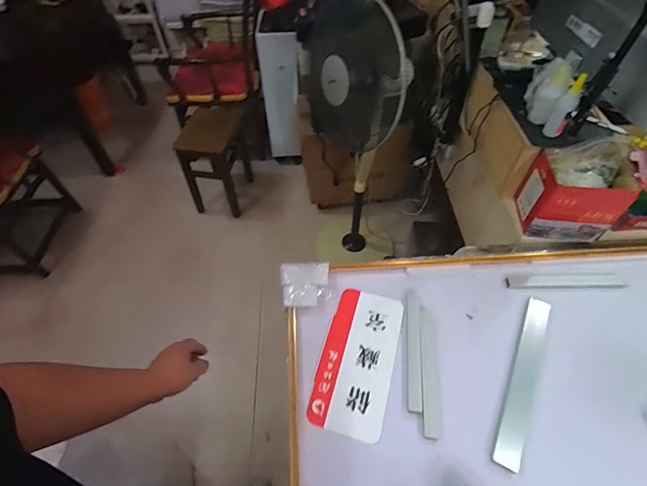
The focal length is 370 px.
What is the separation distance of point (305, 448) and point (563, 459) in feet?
1.452

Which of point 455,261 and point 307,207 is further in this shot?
point 307,207

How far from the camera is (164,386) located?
0.565 metres

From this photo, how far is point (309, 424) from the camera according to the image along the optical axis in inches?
26.91

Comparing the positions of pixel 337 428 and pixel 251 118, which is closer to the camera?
pixel 337 428

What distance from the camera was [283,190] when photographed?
7.247 ft

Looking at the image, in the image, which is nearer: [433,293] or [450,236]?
[433,293]

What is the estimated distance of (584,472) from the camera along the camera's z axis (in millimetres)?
631

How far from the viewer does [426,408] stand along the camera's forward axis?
27.42 inches

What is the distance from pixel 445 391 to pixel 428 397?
0.113 feet

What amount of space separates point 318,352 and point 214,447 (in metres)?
0.888

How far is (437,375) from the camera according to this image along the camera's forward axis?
735 millimetres

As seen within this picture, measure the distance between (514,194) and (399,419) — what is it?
668 mm

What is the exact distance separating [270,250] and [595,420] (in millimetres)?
1581

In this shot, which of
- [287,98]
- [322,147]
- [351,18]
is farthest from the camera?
[287,98]

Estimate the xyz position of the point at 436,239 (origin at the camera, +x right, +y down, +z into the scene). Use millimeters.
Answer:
(580, -21, 1929)

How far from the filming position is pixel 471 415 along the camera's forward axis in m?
0.686

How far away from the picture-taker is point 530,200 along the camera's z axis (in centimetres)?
94.9

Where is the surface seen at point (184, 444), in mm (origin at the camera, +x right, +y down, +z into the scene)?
(-513, 737, 1327)

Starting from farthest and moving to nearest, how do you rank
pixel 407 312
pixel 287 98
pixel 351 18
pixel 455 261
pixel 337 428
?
pixel 287 98 > pixel 351 18 > pixel 455 261 > pixel 407 312 > pixel 337 428

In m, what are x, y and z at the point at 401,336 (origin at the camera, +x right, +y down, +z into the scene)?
(0.165, 0.198, 0.788)

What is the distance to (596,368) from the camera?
29.74 inches

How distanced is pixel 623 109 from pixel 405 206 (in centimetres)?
116.9
